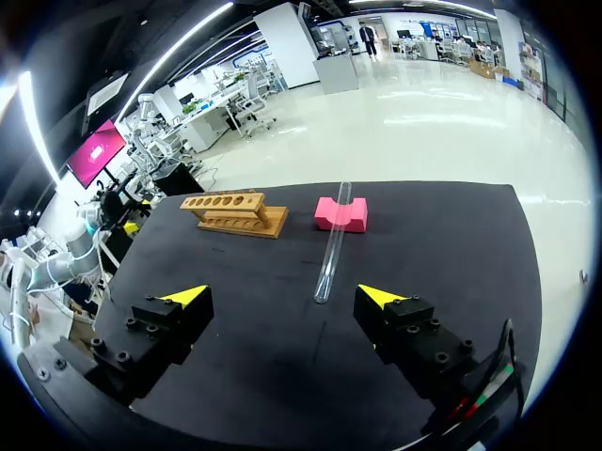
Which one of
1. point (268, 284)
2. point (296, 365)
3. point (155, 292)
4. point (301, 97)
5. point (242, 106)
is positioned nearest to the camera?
point (296, 365)

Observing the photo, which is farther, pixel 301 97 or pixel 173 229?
pixel 301 97

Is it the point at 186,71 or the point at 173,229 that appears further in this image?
the point at 186,71

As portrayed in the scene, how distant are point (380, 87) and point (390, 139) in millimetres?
1924

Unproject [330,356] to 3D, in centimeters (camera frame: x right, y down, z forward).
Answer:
(5.3, 17.6, 20.4)

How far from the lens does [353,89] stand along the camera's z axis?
2991mm

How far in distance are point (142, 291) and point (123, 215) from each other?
22.5 centimetres

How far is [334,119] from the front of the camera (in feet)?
7.948

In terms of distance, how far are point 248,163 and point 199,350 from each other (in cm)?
235.9

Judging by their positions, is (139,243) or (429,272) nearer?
(429,272)

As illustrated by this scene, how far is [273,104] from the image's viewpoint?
3.965 metres

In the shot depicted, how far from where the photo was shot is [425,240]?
0.824ft

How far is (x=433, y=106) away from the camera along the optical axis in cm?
189.6

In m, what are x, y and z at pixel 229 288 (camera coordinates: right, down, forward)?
(-0.107, 0.127, 0.331)

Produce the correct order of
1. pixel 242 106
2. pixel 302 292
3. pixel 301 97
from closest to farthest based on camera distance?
pixel 302 292
pixel 242 106
pixel 301 97

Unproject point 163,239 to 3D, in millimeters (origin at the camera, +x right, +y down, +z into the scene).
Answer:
(-394, 64, 535)

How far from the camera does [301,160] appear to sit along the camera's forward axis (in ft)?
6.672

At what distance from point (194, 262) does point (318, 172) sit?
1.571 meters

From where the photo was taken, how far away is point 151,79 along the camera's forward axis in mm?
3467

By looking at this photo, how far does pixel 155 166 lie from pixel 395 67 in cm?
557.5

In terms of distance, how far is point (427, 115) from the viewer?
181.9 cm

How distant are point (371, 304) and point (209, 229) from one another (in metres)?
0.445

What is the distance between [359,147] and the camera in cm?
182.9
